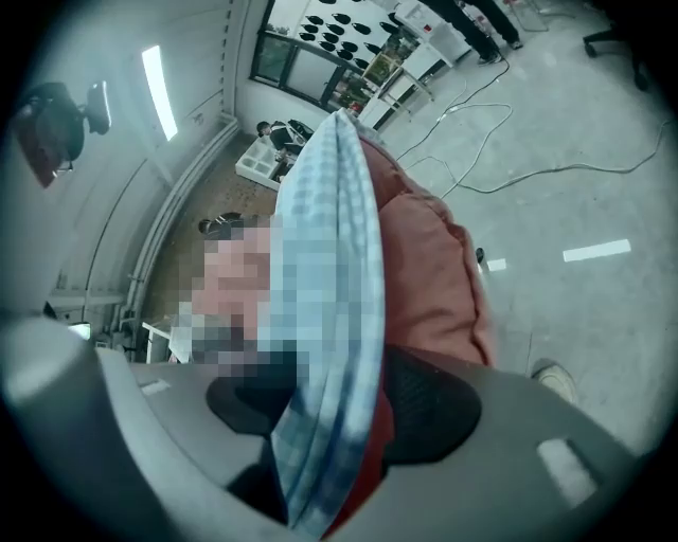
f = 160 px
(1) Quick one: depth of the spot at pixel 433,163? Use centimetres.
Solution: ~79.9 cm
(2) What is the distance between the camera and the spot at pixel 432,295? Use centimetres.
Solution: ~16.0 cm
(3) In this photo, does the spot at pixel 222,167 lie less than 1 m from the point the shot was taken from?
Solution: No
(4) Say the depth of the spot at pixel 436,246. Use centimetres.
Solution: ~17.6 cm
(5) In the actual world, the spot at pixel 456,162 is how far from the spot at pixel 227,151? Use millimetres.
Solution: ~3799 mm
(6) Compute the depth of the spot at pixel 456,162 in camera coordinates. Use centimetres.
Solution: ~64.3 cm
